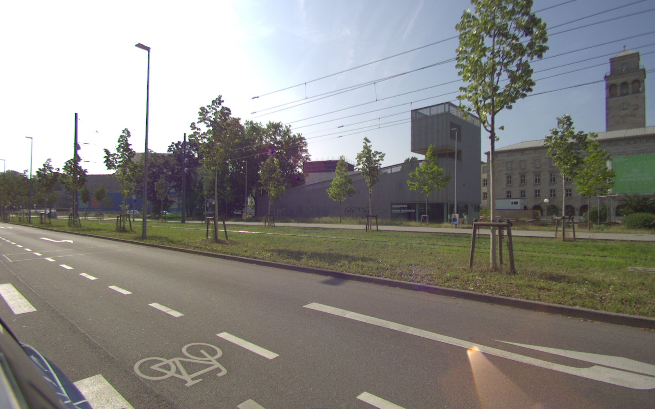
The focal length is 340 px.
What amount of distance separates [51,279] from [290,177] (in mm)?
66800

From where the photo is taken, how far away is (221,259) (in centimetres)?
975

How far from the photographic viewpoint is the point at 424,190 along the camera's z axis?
39384 mm

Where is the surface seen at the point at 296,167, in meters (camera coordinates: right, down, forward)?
(-5.59, -7.58, 74.03)

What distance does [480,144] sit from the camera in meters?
44.0

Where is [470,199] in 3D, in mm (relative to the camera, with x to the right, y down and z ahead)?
(17970, -392, 41354)

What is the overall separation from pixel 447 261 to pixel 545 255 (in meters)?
3.41

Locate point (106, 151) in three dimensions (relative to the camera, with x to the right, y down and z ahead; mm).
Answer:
(-12421, -2903, 19605)

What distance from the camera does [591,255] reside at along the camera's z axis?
9495 mm

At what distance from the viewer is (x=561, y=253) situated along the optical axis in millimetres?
9905

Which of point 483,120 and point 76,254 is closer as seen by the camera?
point 483,120

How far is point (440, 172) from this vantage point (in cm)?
3293

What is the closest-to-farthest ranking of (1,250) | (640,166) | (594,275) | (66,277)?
(594,275), (66,277), (1,250), (640,166)

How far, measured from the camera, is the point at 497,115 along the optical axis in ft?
22.5

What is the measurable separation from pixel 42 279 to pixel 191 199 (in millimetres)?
63436

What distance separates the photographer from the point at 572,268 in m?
7.09

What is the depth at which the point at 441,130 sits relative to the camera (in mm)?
37985

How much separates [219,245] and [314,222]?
29.8 meters

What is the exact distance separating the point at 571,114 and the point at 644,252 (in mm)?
7194

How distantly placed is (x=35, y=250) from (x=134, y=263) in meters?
6.66

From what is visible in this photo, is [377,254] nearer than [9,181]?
Yes

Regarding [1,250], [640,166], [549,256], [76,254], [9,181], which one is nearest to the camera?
[549,256]
